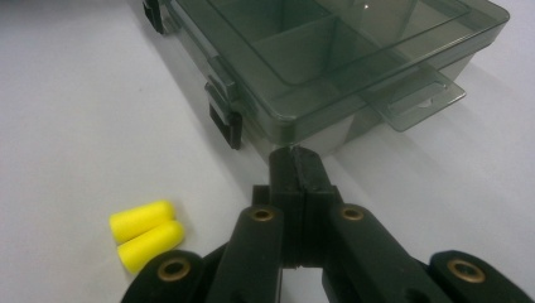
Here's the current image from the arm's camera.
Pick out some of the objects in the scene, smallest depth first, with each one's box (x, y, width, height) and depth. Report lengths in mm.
- yellow foam earplug: [117, 221, 67, 53], 104 mm
- yellow foam earplug: [110, 199, 64, 45], 110 mm
- clear plastic storage box: [145, 0, 364, 154], 111 mm

